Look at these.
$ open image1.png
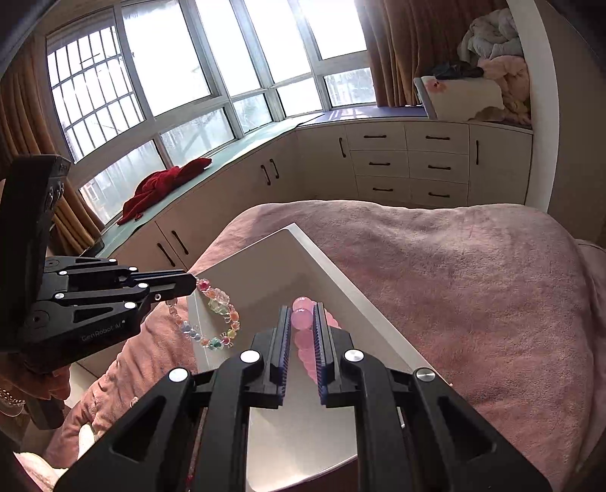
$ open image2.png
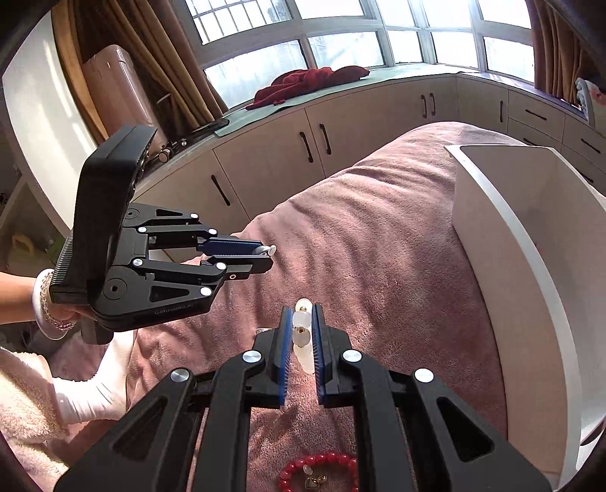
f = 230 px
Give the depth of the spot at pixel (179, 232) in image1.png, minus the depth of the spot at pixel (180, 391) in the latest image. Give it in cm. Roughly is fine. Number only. 86
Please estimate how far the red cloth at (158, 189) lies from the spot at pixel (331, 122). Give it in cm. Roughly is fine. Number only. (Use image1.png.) 103
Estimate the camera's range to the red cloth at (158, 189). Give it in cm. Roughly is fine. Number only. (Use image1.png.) 96
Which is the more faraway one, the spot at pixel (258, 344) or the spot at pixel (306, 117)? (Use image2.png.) spot at pixel (306, 117)
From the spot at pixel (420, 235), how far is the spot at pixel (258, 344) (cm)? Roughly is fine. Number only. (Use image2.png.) 23
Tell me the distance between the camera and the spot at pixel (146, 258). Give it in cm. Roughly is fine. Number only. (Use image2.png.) 14
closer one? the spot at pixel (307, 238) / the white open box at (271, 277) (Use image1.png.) spot at pixel (307, 238)
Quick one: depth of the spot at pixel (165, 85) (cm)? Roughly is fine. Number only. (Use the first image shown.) 114
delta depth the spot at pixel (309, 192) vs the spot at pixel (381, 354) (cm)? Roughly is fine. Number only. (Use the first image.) 144
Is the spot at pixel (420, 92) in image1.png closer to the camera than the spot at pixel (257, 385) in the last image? no
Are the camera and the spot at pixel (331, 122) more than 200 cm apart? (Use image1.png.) no
